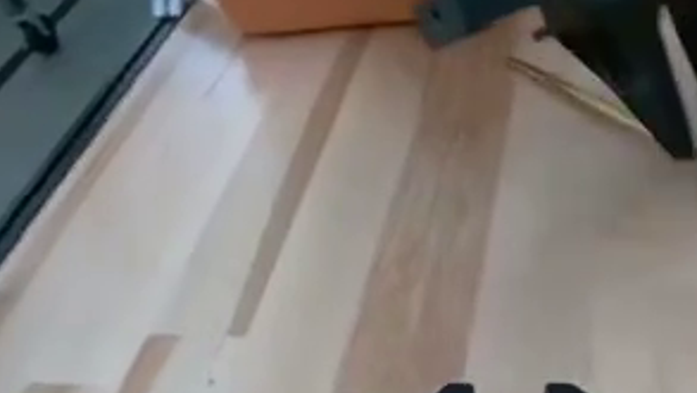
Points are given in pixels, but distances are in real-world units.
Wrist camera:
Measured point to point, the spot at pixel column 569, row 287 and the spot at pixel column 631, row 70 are 9 cm apart.
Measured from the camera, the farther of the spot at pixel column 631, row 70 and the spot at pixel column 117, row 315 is the spot at pixel column 117, row 315.
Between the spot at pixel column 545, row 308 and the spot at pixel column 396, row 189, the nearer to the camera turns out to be the spot at pixel column 545, row 308.
